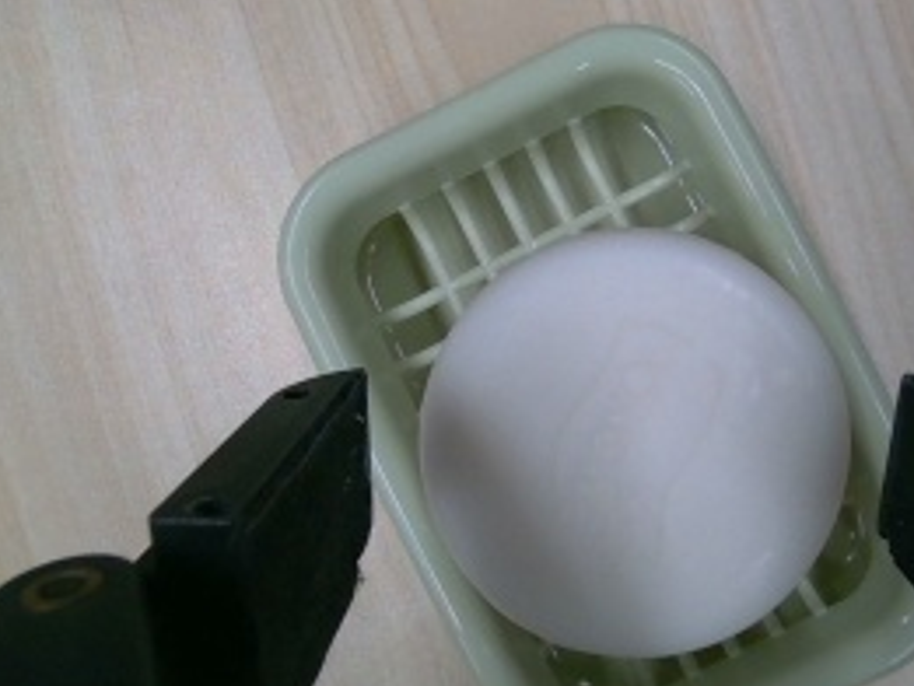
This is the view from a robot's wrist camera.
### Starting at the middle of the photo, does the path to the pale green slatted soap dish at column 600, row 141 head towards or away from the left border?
away from

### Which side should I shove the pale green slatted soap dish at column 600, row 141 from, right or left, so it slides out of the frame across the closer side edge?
left

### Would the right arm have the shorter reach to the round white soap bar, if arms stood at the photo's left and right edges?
yes

